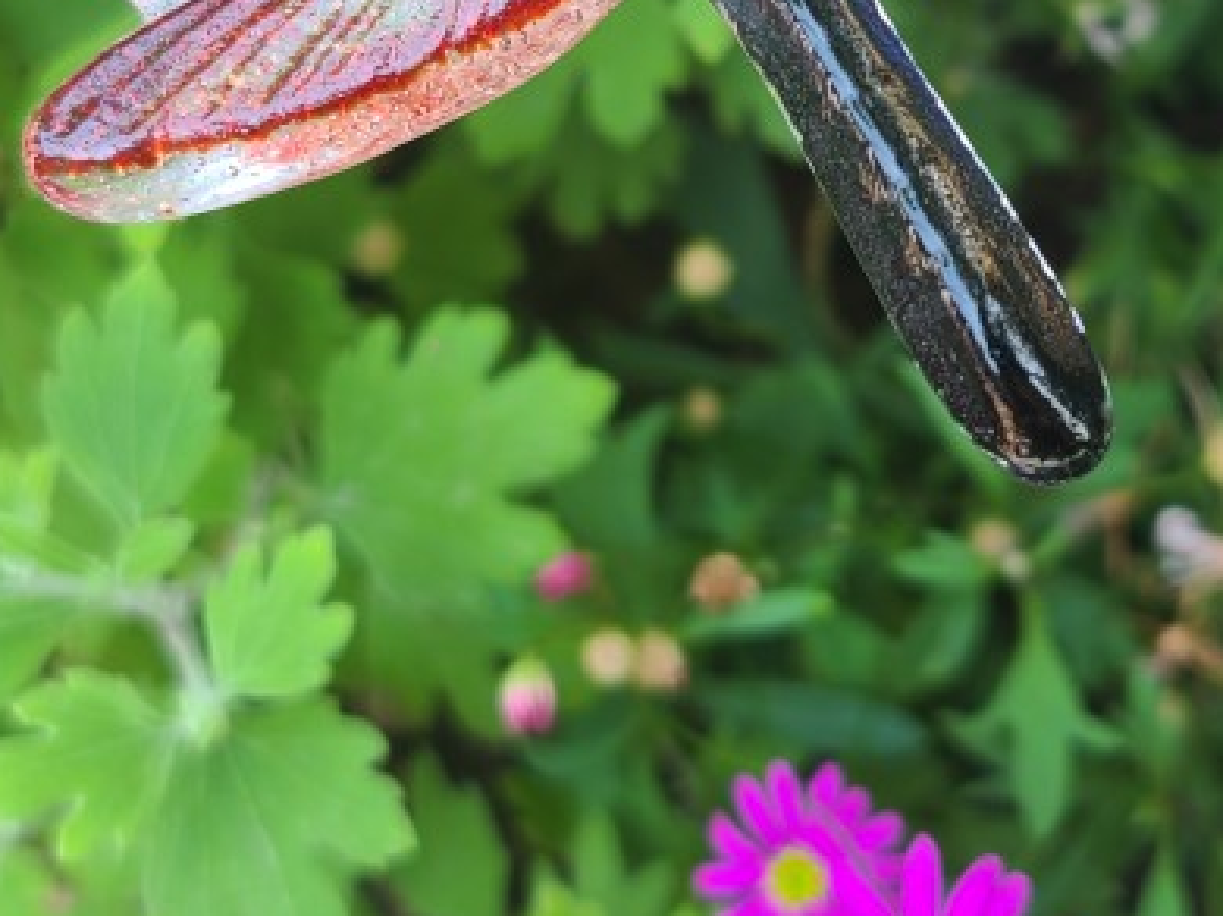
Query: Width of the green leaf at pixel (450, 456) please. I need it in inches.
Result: Looks like 1.3 in.
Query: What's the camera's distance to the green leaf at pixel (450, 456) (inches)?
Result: About 13.8 in from the camera.
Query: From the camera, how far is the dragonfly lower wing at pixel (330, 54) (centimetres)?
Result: I'd say 23.8 cm.
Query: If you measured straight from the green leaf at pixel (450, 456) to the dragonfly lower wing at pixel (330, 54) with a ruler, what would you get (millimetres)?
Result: Best guess: 120 mm.
